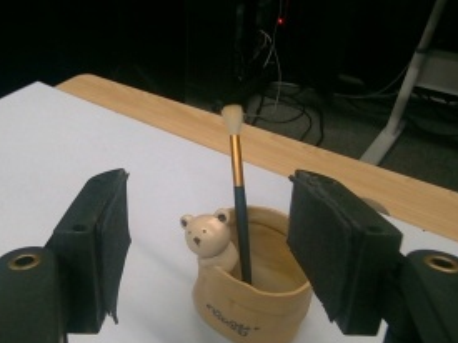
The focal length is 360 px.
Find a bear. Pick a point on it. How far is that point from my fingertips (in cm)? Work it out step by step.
Where the fingertips would meet: at (206, 205), depth ≈ 11.2 cm
Bear: at (205, 228), depth ≈ 21.2 cm
Forward = object depth - fingertip depth = 21.2 - 11.2 = 10.0 cm
Right of the fingertips ≈ 0.8 cm
Down from the fingertips ≈ 1.9 cm
Total distance = sqrt(forward^2 + right^2 + down^2) = sqrt(10.0^2 + 0.8^2 + 1.9^2) = 10.2 cm
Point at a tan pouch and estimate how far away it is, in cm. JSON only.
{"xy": [255, 313], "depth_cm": 21.7}
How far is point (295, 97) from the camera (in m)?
1.894
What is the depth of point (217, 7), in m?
1.420
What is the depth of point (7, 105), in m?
0.572
